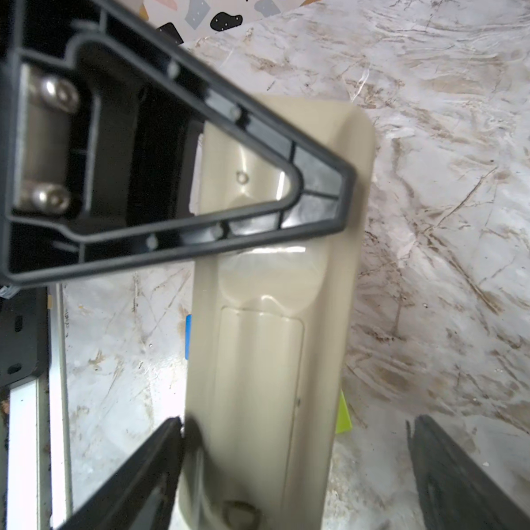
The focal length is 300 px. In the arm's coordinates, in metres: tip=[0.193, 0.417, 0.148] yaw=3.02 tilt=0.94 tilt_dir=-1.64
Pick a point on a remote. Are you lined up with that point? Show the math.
Remote: pixel (270, 358)
Where the gripper would land if lowered straight down: (294, 431)
Gap right in the image ≈ -0.004 m
Gap up in the image ≈ 0.017 m
Image right, in the arm's axes = (cos(yaw), sin(yaw)) = (cos(3.02), sin(3.02)) = (-0.993, 0.121)
Image up, in the arm's axes = (-sin(yaw), cos(yaw)) = (-0.121, -0.993)
Move = gap right * image right + gap up * image up = -0.004 * (-0.993, 0.121) + 0.017 * (-0.121, -0.993) = (0.002, -0.017) m
Goal = tip + move = (0.193, 0.417) + (0.002, -0.017) = (0.195, 0.400) m
Length of the move = sqrt(0.002^2 + (-0.017)^2) = 0.017 m
Lined up (within 0.02 m)? 0.017 < 0.02, so yes
